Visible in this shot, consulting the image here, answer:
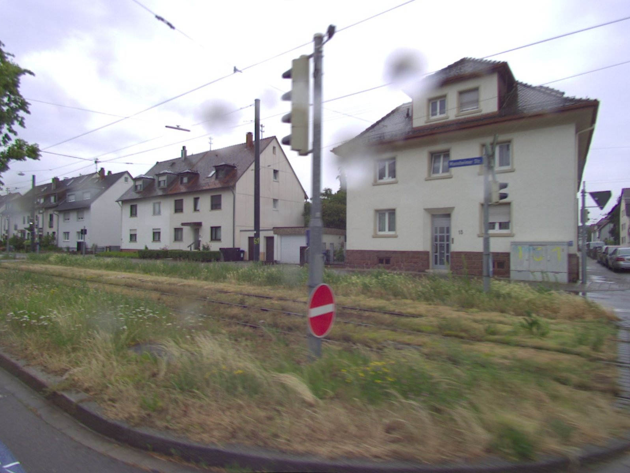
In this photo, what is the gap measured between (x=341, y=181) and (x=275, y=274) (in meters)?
57.5

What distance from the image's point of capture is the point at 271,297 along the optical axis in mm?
11081

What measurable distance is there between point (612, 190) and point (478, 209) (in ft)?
15.9

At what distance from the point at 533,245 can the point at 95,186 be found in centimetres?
5735

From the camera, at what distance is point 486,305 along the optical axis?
31.1 ft

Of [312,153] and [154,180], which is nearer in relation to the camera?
[312,153]

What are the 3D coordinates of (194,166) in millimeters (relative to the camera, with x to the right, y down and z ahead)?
(-13006, -7271, 41618)

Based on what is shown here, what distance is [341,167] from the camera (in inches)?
2768

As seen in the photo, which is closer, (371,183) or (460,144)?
(460,144)

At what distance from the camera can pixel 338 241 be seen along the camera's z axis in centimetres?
2891

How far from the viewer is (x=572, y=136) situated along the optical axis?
54.4ft

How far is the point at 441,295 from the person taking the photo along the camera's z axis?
34.7 feet

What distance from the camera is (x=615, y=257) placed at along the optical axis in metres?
24.0

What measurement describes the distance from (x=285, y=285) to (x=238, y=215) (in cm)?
2131

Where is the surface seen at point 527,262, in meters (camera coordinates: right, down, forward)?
(8.81, 1.05, 16.98)

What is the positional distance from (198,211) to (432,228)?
23.5 metres

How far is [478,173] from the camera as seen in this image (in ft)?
61.4

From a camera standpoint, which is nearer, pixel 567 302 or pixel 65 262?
pixel 567 302

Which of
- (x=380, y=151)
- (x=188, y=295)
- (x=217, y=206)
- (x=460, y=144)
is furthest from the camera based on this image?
(x=217, y=206)

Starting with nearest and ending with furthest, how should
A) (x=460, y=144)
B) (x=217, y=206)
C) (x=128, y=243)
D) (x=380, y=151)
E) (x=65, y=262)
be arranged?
(x=460, y=144)
(x=380, y=151)
(x=65, y=262)
(x=217, y=206)
(x=128, y=243)

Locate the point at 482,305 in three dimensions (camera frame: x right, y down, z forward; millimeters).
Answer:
(4028, 1628, 9794)

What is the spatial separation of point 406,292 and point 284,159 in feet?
96.4

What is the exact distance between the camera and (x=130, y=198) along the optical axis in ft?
143
